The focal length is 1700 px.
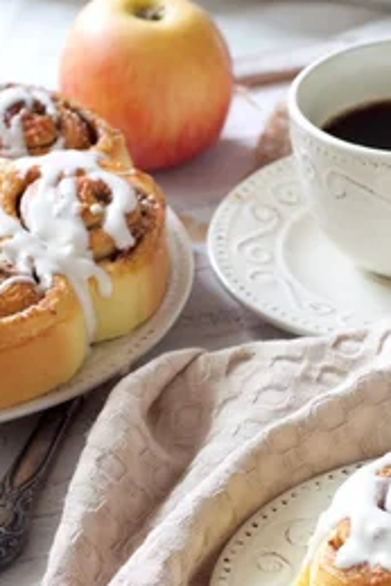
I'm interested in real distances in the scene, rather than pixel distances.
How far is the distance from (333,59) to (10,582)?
14.7 inches

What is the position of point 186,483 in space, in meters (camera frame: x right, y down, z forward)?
(0.00, 0.09, 0.83)

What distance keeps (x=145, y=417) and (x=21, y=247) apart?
141mm

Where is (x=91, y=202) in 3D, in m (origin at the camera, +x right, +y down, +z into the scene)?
(-0.06, -0.05, 0.98)

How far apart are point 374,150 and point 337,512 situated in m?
0.28

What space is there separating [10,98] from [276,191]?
0.59ft

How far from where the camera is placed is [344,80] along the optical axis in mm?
1014

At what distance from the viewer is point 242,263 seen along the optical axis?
1.02 m

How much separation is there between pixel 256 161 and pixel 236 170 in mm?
17

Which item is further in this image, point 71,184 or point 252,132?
point 252,132

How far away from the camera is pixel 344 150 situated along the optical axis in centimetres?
94

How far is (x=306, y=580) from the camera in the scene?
72cm

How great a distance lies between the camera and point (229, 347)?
3.15 ft

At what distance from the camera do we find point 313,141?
3.12ft

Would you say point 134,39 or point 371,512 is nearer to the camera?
point 371,512

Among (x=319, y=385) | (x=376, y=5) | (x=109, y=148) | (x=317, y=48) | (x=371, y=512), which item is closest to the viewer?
(x=371, y=512)

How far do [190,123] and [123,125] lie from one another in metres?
0.05

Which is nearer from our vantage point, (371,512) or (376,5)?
(371,512)

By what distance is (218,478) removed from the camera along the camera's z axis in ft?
2.59

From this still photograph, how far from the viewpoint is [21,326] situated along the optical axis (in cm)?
90

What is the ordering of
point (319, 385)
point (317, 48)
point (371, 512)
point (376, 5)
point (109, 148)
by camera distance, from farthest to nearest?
point (376, 5) > point (317, 48) > point (109, 148) > point (319, 385) > point (371, 512)

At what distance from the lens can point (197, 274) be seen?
1051mm

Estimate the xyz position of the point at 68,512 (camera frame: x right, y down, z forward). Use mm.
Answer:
(-59, 103, 803)
